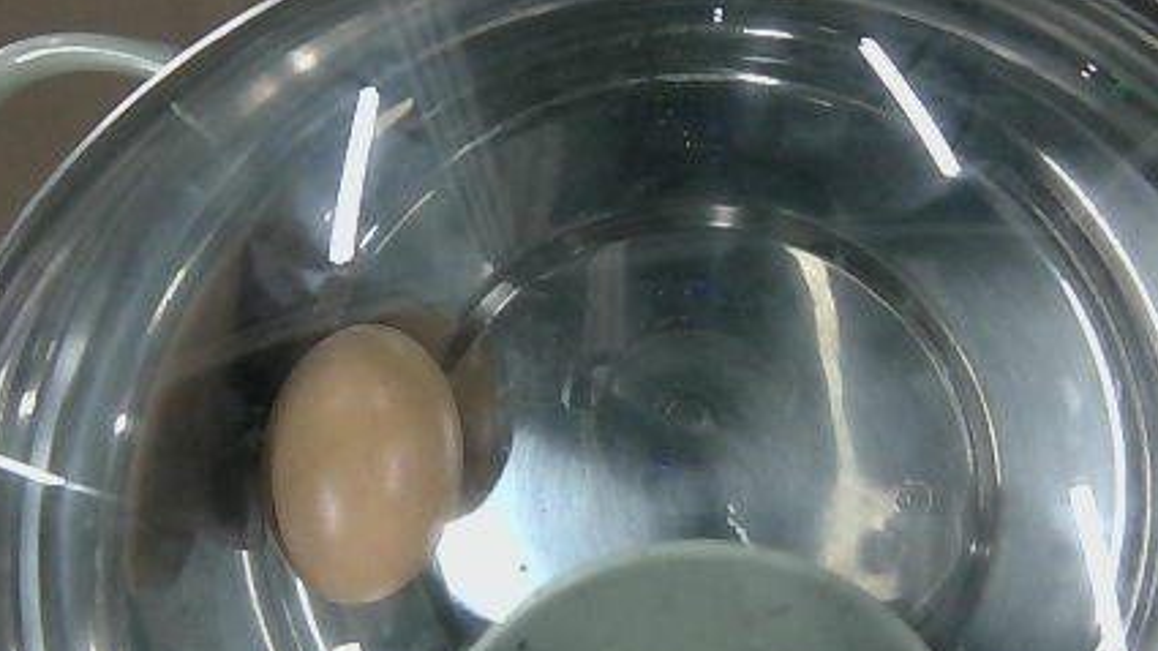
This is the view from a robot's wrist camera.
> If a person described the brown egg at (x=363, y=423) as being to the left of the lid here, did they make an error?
no
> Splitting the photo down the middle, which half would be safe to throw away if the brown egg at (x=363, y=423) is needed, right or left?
right
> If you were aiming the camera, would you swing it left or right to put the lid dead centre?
right
